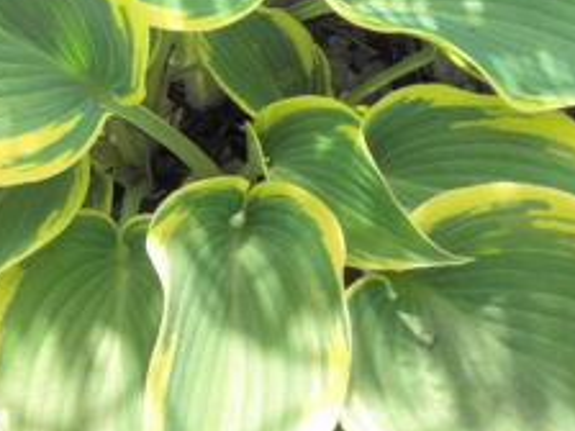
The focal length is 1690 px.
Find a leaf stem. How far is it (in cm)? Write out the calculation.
Position in the image: (170, 139)
Edge pixels: (119, 106), (219, 175)
Span in the image = sqrt((219 - 119)^2 + (175 - 106)^2) = 121 px
True span: about 6.7 cm
Distance from the camera = focal length * true span / span in the image = 1690 * 6.7 / 121 = 93.6 cm
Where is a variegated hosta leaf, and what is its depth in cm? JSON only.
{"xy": [555, 375], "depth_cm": 85.9}
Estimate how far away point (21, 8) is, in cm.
82.9
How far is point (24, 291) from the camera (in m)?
0.90
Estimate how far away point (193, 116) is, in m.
1.09
